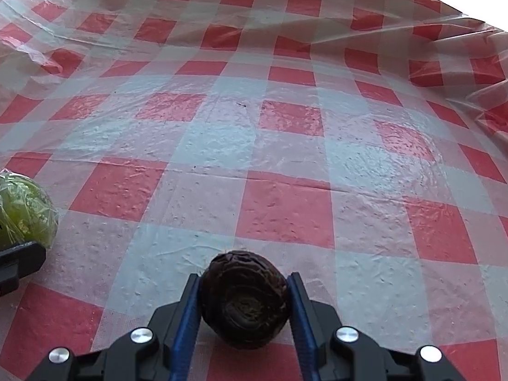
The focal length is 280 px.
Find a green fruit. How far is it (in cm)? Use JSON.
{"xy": [13, 211], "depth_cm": 11.1}
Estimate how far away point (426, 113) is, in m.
0.29
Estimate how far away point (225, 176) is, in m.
0.19
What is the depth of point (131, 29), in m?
0.37
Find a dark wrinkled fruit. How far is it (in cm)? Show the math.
Pixel: (243, 292)
Endpoints: (209, 264), (278, 332)
Size in the image = sqrt((278 - 209)**2 + (332 - 264)**2) = 97 px
Physical size ~ 3.8 cm
Distance = focal length * physical size / size in the image = 280 * 3.8 / 97 = 11.0 cm
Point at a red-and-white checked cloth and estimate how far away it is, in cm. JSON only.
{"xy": [406, 153], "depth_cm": 22.3}
